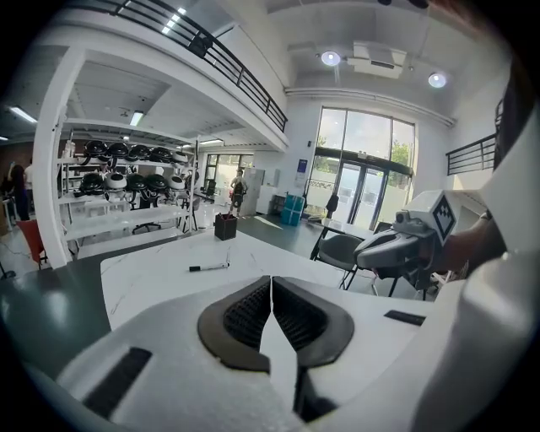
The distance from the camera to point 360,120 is 338.6 centimeters.
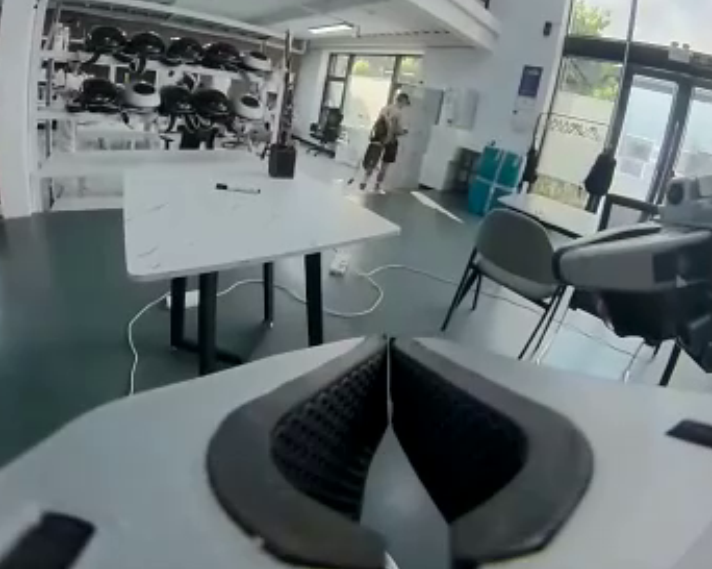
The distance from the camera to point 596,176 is 323.8 centimeters.
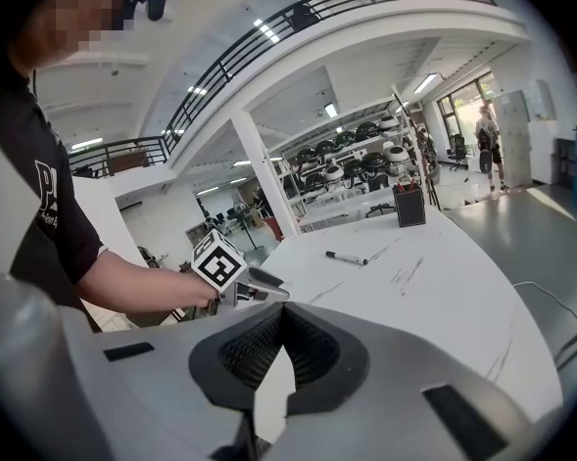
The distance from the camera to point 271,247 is 322.0 centimeters.
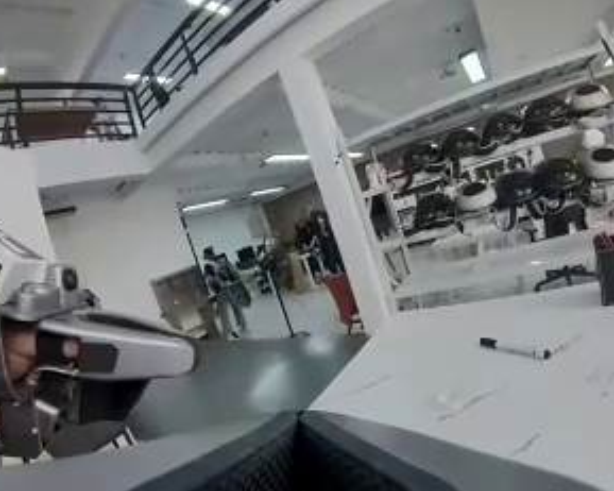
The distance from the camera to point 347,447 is 7.9 centimeters.
